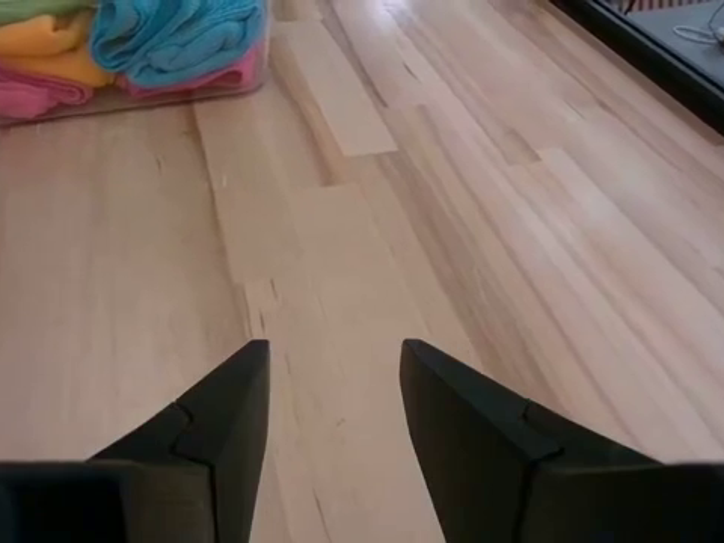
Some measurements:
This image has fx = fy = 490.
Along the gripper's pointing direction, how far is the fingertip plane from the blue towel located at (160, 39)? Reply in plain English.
Around 28.1 cm forward.
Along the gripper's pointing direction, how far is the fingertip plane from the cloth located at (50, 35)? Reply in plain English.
Around 25.5 cm forward.
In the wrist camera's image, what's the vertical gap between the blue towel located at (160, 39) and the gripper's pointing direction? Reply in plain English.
Move 8.9 cm up.
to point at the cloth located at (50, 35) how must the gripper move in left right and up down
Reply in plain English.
Just 17.1 cm to the left and 9.0 cm up.
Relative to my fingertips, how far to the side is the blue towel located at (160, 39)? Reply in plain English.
Maybe 10.6 cm to the left.
